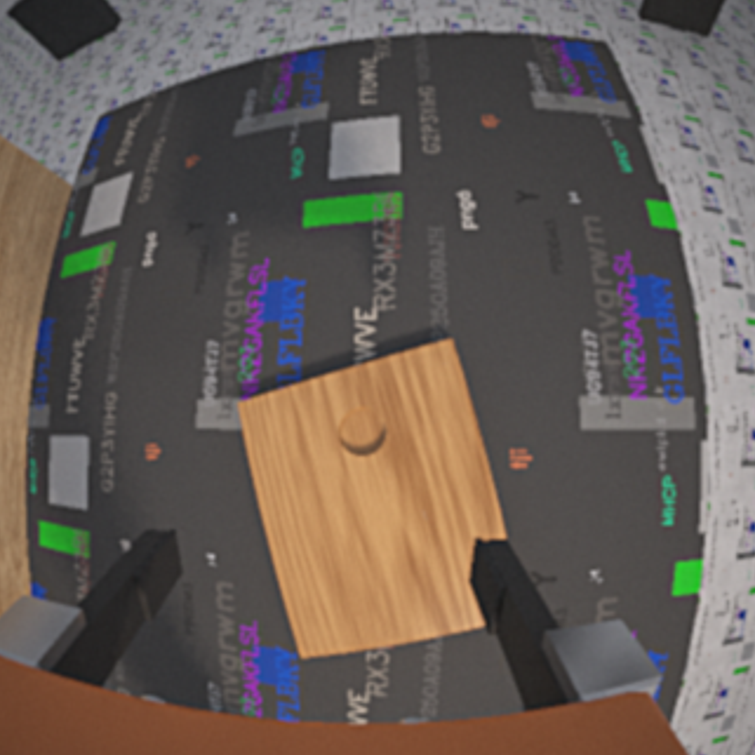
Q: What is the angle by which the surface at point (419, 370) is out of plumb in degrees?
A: 90°
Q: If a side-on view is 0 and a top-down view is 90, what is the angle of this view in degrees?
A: 76°
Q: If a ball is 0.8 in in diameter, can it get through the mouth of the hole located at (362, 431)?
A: yes
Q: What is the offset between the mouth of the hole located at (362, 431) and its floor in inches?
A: 0.3 in
